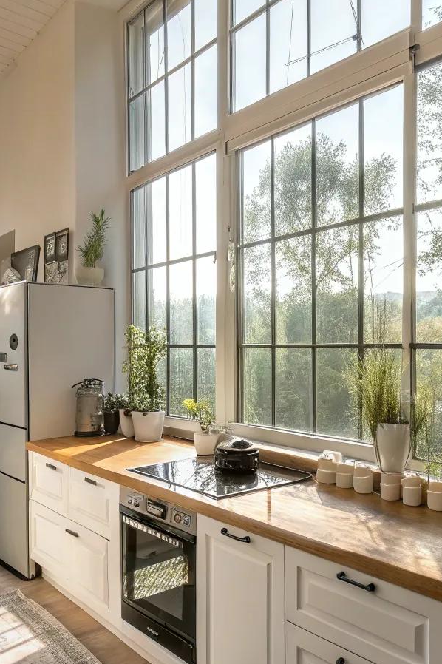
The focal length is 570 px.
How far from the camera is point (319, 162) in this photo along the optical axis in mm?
2544

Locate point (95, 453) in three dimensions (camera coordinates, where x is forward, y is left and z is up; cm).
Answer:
(291, 64, -63)

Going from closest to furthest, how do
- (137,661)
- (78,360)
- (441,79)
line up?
(441,79)
(137,661)
(78,360)

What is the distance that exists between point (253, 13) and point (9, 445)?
280cm

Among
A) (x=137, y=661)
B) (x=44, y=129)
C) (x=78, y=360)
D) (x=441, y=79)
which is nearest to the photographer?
(x=441, y=79)

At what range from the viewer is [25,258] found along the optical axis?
4.34 meters

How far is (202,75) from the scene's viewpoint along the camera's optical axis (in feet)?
11.0

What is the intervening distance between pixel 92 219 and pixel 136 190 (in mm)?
390

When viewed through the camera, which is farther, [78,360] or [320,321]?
[78,360]

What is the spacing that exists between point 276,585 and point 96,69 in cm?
350

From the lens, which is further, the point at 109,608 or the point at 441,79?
the point at 109,608

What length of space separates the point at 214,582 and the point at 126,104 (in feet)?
10.7

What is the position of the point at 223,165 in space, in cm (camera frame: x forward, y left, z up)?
(303, -1, 89)

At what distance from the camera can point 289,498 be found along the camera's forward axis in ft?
6.66

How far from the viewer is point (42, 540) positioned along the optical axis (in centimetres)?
320

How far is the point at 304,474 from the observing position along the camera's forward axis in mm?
2376

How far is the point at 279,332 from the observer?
2720 mm

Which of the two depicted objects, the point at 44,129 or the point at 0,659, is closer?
the point at 0,659

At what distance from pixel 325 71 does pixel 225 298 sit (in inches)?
45.9

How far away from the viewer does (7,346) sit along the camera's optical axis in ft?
11.4

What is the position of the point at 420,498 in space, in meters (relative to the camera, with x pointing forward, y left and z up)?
(1.88, -0.66, -0.56)

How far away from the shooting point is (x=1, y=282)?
538 centimetres

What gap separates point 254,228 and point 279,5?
107 cm
